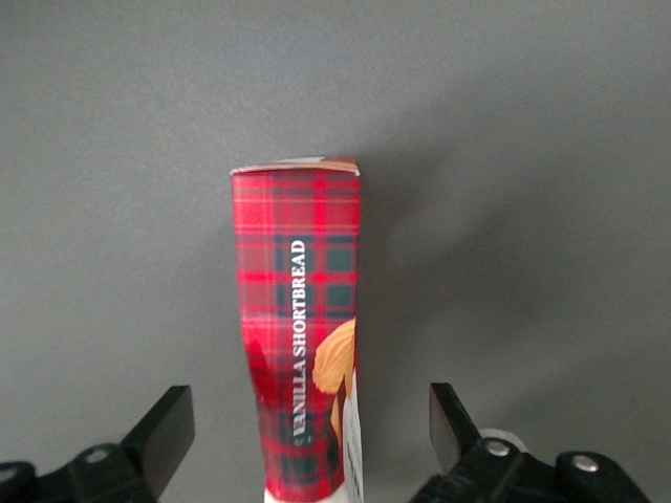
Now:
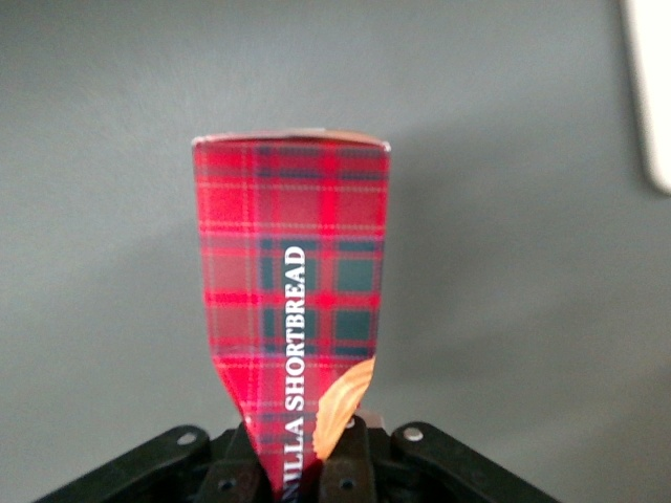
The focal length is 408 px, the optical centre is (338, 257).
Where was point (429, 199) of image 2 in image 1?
[510, 103]
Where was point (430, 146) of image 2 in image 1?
[500, 17]
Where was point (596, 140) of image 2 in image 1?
out of view
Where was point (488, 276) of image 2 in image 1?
[618, 210]
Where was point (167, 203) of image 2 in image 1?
[126, 177]
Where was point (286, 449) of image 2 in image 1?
moved
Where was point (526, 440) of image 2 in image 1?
out of view
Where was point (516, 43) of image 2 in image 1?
out of view
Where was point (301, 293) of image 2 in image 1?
moved
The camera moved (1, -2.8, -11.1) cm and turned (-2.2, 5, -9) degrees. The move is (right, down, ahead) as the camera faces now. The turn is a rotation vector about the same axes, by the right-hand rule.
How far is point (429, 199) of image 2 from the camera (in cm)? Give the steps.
Same point in image 1: (510, 103)
Lens distortion: small
Corrected for the turn = (510, 103) rotated by (2.2, -5, 9) degrees = (494, 116)
Shift in y = 116 − 199 = -83 px
Pixels from centre = 116 − 257 = -141 px
Depth = (focal length × move down − pixels from centre × move ahead) / shift = (408 × (-2.8) − (-141) × (-11.1)) / (-83) = (-1142.4 − 1565.1) / (-83) = -2707.5 / (-83) = 32.6 cm
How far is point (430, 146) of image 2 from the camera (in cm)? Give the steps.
Same point in image 1: (500, 17)
Lens distortion: small
Corrected for the turn = (500, 17) rotated by (2.2, -5, 9) degrees = (499, 30)
Shift in y = 30 − 146 = -116 px
Pixels from centre = 30 − 257 = -227 px
Depth = (focal length × move down − pixels from centre × move ahead) / shift = (408 × (-2.8) − (-227) × (-11.1)) / (-116) = (-1142.4 − 2519.7) / (-116) = -3662.1 / (-116) = 31.6 cm
